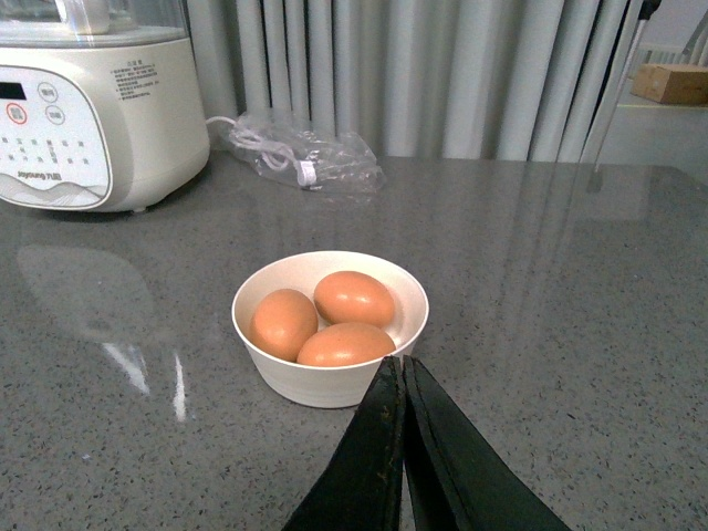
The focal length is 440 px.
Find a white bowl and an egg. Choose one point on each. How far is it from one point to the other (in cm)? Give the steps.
White bowl: pixel (311, 386), depth ~ 23.4 cm
Egg: pixel (347, 295), depth ~ 28.8 cm
Gap across the image ~ 4.9 cm
Depth gap = 28.8 - 23.4 = 5.4 cm
Straight-line distance = sqrt(gap across the image**2 + depth gap**2) = sqrt(4.9**2 + 5.4**2) = 7.3 cm
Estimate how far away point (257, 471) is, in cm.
22.3
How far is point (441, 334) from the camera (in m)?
0.318
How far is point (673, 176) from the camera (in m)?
0.608
